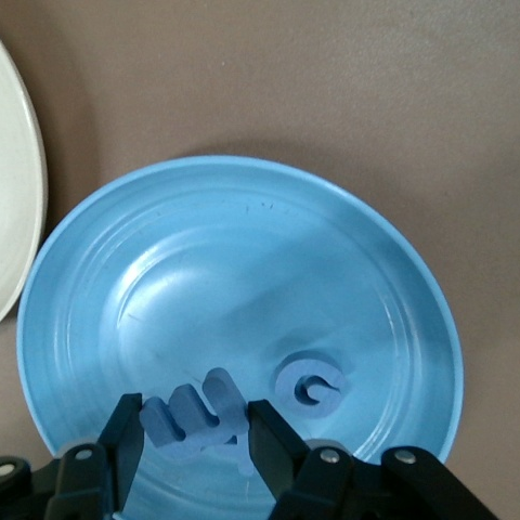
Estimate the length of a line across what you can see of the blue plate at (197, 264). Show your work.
Actual size ≈ 18.1 cm
Edge pixels: (21, 301), (449, 313)
Apparent size = sqrt((449 - 21)^2 + (313 - 301)^2) = 428 px
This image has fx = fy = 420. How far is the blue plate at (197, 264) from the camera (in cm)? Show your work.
Depth = focal length * actual size / apparent size = 420 * 18.1 / 428 = 17.8 cm
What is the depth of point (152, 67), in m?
0.183
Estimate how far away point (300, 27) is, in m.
0.168
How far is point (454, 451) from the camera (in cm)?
20.2
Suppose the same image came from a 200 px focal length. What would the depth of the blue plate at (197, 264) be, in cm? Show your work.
Depth = focal length * actual size / apparent size = 200 * 18.1 / 428 = 8.5 cm
